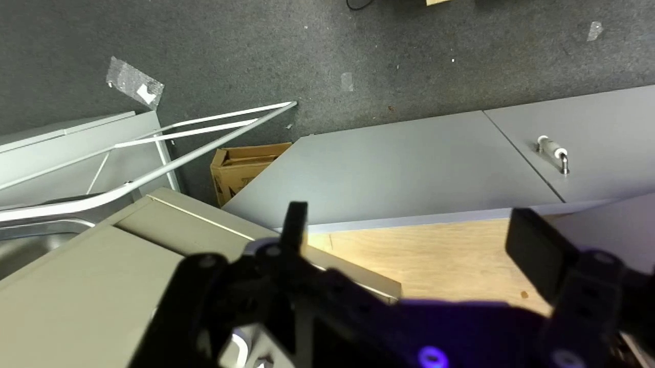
Estimate how far from the lens point (105,300) is.
(1) 0.34 m
(2) 0.50 m
(1)
More than 2 m between the camera and point (308,85)?
(1) No
(2) Yes
(1)
Estimate the camera's range to point (218,94).
(1) 2.54 m
(2) 1.40 m
(2)
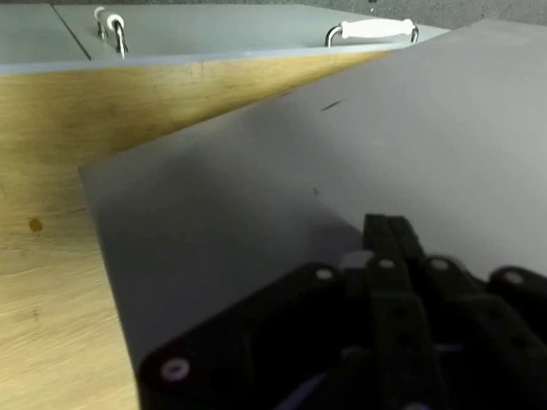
Estimate how far from the lens point (14,165) is.
(1) 1.63 m
(2) 0.34 m
(3) 0.15 m
(4) 0.74 m
(2)
More than 0.2 m between the camera and point (421,367)?
(1) Yes
(2) No
(2)
Estimate the camera's range to point (382,252).
(1) 0.14 m
(2) 0.28 m
(3) 0.59 m
(4) 0.07 m
(1)
